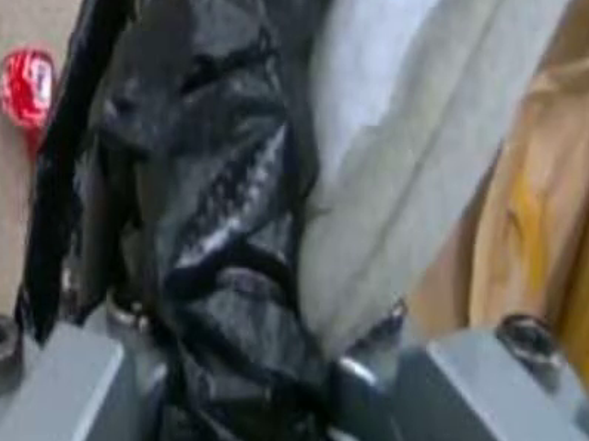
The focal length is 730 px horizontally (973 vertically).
Estimate depth: pixel (542, 221).
(A) 195mm
(B) 417mm
A
At what distance from the camera does pixel (255, 153) appear?
(A) 195mm
(B) 414mm
(C) 92mm
C
distance pixel (542, 221) and pixel (11, 74)
(A) 565mm
(B) 368mm
(C) 867mm
A
